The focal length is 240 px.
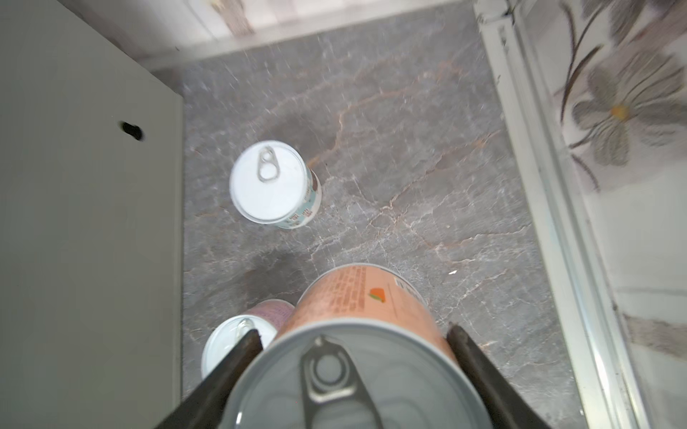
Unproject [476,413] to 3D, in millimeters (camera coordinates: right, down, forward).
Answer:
(34, 54, 67)

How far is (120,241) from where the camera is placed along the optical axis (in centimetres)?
22.1

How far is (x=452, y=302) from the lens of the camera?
258 millimetres

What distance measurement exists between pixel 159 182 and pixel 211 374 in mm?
274

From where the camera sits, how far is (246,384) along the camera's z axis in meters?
0.069

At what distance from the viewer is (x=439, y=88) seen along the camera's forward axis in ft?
0.965

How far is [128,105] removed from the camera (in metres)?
0.243

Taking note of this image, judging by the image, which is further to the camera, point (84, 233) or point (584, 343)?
point (584, 343)

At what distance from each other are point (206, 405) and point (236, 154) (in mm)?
286

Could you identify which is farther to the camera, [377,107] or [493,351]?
[377,107]

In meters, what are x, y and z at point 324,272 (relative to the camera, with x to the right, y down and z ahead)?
(-0.032, 0.070, 0.273)

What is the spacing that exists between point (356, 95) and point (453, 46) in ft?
0.438

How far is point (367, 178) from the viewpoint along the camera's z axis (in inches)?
11.20

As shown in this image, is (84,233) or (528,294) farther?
(528,294)

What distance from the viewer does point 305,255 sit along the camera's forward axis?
27.8cm

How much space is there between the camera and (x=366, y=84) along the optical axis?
0.303m

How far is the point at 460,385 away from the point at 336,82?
1.021ft
